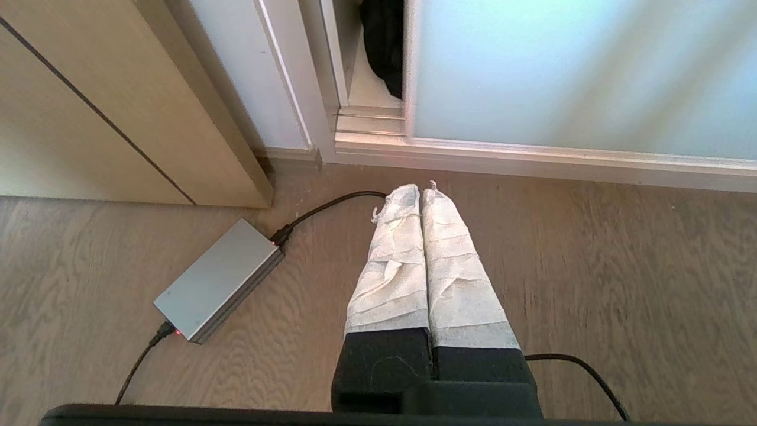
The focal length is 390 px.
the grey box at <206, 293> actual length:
215 mm
